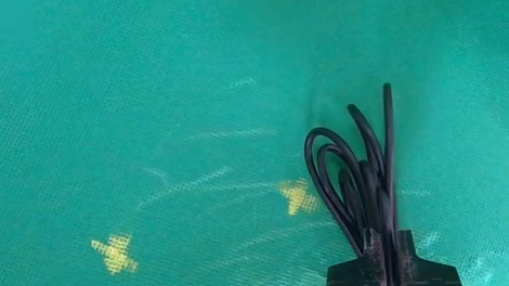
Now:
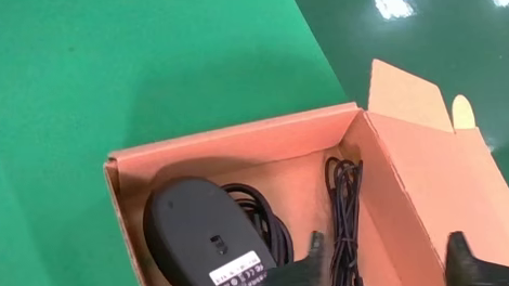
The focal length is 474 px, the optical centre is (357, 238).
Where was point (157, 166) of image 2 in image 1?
out of view
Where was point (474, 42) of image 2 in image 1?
out of view
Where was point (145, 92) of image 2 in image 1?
out of view
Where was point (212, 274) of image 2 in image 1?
out of view
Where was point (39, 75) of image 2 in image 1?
out of view
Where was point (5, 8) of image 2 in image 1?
out of view
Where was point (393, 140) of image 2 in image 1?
out of view
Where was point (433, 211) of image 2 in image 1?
out of view
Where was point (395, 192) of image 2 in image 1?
out of view
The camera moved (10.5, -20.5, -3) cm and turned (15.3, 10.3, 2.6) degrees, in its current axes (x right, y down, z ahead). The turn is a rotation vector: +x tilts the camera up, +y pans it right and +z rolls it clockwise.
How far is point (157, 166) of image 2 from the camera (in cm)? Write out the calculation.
Same point in image 1: out of view, so can't triangulate
Depth: about 29.2 cm
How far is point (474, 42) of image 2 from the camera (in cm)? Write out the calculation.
Same point in image 1: out of view, so can't triangulate
Depth: about 161.3 cm
